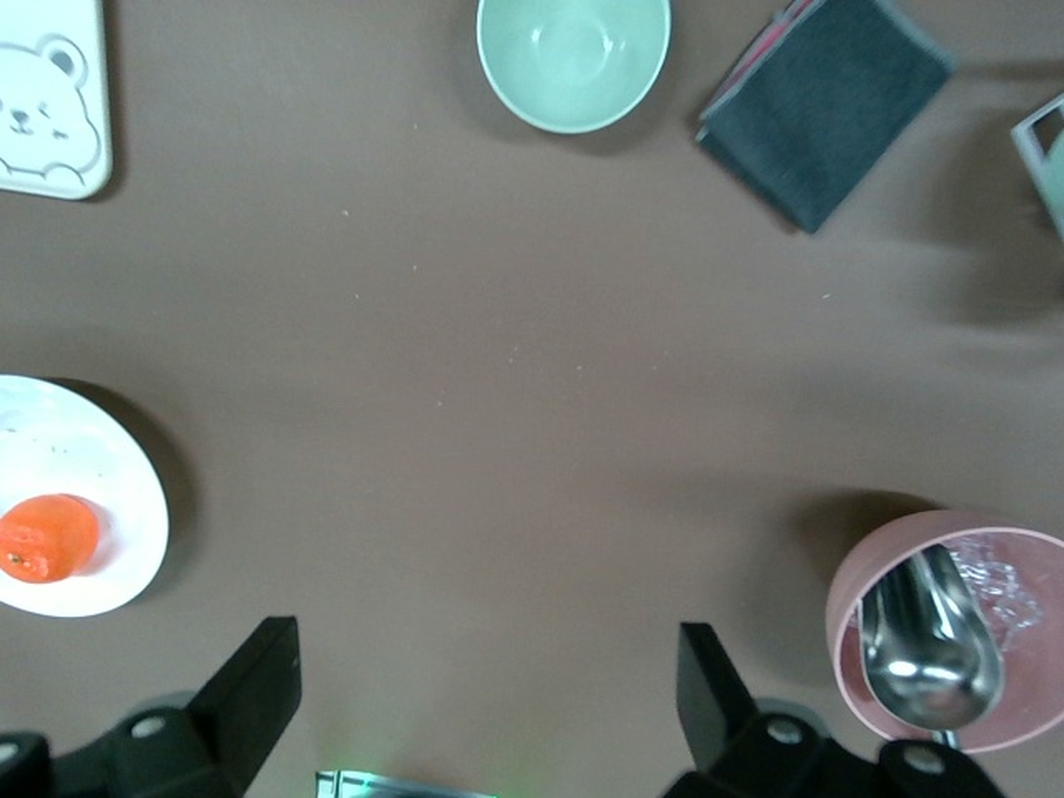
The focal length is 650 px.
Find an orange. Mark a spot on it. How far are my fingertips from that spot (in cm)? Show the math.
Where the fingertips would meet: at (493, 635), depth ≈ 16.4 cm
Orange: at (45, 539), depth ≈ 52.6 cm
Ahead = object depth - fingertip depth = 52.6 - 16.4 = 36.2 cm
Right of the fingertips ≈ -39.4 cm
Down from the fingertips ≈ 5.4 cm
Total distance = √(ahead² + right² + down²) = √(36.2² + (-39.4)² + 5.4²) = 53.8 cm
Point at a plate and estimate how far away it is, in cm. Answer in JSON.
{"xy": [117, 501], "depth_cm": 57.0}
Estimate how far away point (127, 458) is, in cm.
54.5
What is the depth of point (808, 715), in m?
0.610
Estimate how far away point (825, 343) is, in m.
0.502
